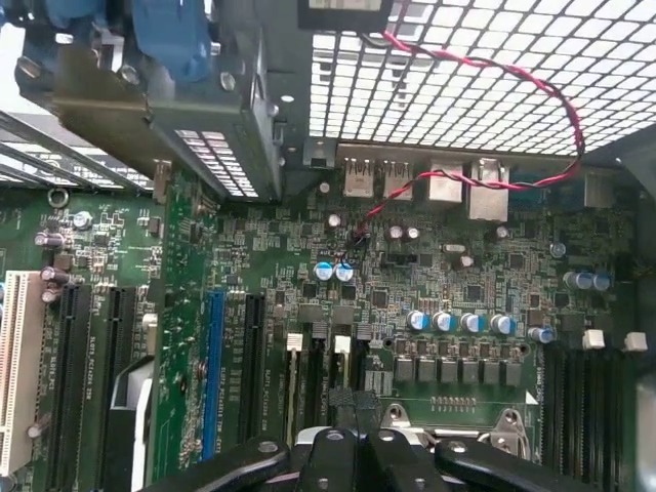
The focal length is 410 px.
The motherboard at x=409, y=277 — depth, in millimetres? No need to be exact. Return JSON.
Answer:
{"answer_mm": 196}
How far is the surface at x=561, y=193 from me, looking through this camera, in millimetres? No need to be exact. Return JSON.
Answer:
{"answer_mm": 196}
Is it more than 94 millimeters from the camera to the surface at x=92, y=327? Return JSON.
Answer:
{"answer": true}
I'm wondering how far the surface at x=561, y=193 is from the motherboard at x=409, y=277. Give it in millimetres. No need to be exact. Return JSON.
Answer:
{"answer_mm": 85}
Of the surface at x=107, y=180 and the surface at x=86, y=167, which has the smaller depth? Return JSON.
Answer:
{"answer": "surface at x=86, y=167"}
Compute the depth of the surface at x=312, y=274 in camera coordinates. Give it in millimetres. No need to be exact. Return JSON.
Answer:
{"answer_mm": 193}
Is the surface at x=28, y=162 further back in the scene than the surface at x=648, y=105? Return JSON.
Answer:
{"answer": true}
